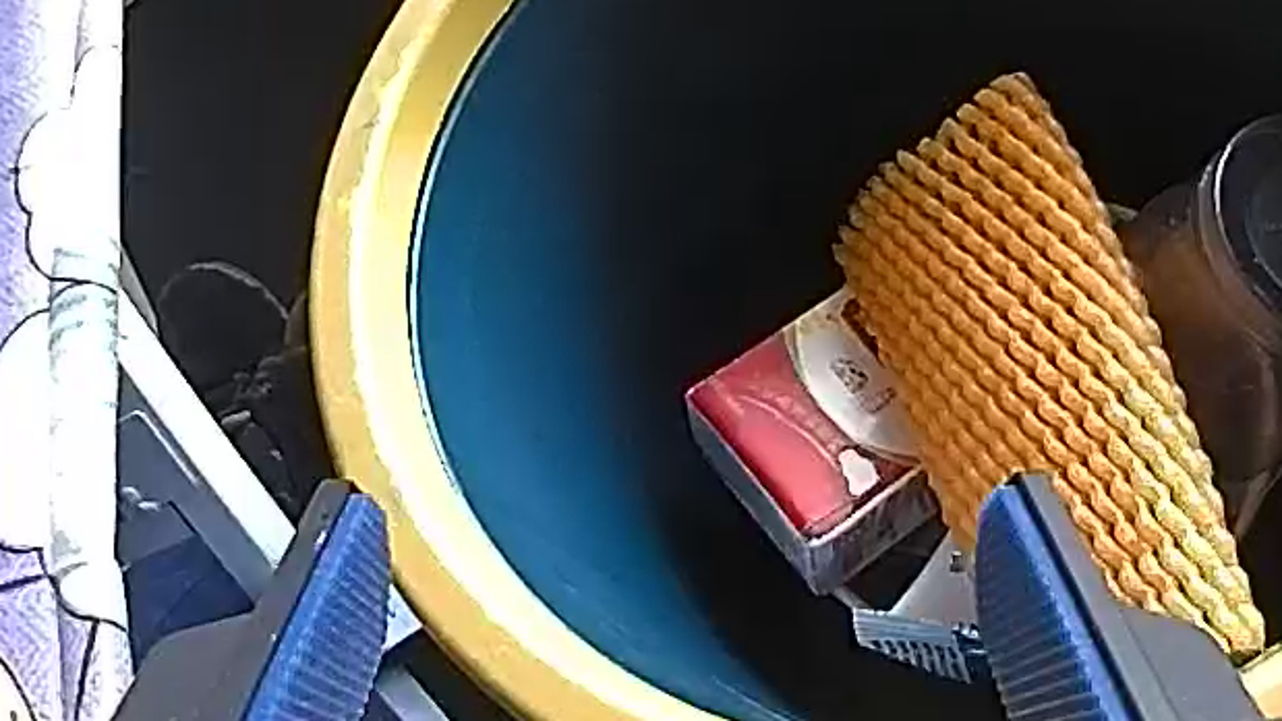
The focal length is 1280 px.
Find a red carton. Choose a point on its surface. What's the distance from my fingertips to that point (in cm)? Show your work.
Where the fingertips would meet: at (675, 554), depth ≈ 12.9 cm
Red carton: at (798, 421), depth ≈ 29.9 cm
Forward = object depth - fingertip depth = 29.9 - 12.9 = 17.0 cm
Right of the fingertips ≈ 3.0 cm
Down from the fingertips ≈ 1.5 cm
Straight-line distance = sqrt(forward^2 + right^2 + down^2) = sqrt(17.0^2 + 3.0^2 + 1.5^2) = 17.3 cm
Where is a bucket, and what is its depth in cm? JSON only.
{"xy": [614, 131], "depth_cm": 29.7}
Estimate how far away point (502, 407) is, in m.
0.254
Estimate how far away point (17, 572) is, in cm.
16.1
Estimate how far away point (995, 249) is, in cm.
26.3
